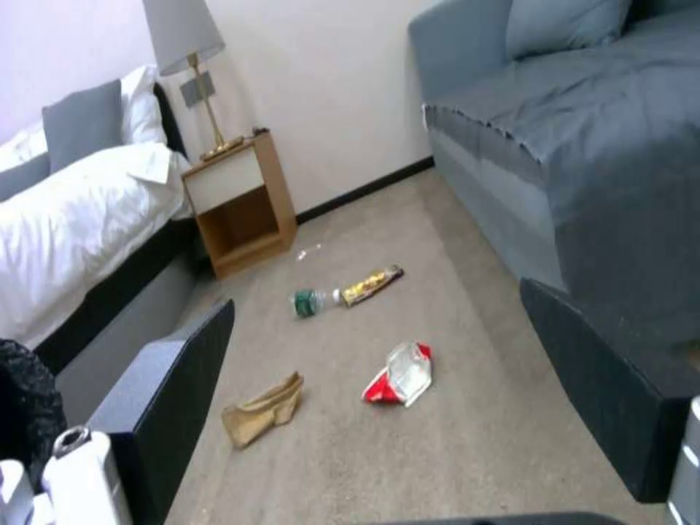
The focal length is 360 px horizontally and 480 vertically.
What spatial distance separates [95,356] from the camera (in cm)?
110.5

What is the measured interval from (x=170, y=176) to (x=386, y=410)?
1.25 metres

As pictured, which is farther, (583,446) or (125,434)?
(583,446)

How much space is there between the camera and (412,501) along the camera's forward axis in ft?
1.83

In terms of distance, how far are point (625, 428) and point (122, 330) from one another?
1.44 m

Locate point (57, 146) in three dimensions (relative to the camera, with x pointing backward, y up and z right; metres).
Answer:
(-1.641, 0.385, -1.337)

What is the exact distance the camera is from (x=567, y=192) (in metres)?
0.47

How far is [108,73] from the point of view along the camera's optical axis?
1.89 metres

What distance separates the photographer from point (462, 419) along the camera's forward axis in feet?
2.11

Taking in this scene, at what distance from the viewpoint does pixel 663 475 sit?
78 mm

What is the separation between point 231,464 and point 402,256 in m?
0.74

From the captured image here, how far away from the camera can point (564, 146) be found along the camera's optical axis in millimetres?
488

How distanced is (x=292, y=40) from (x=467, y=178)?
4.129ft

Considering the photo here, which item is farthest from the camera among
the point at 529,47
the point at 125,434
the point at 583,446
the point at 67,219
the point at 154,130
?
the point at 154,130

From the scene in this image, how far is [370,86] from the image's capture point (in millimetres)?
1915

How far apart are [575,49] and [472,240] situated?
0.55 meters

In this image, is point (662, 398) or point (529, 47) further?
point (529, 47)

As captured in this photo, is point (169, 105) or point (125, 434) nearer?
point (125, 434)

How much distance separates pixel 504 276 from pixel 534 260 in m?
0.31

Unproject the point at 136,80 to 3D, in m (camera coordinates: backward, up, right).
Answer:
(-1.806, 0.674, -1.074)

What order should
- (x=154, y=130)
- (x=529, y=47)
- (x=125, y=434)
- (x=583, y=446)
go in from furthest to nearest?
1. (x=154, y=130)
2. (x=529, y=47)
3. (x=583, y=446)
4. (x=125, y=434)

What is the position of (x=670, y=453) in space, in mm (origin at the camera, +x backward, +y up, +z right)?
(-76, -31, 68)

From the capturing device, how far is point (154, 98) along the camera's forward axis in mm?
1869
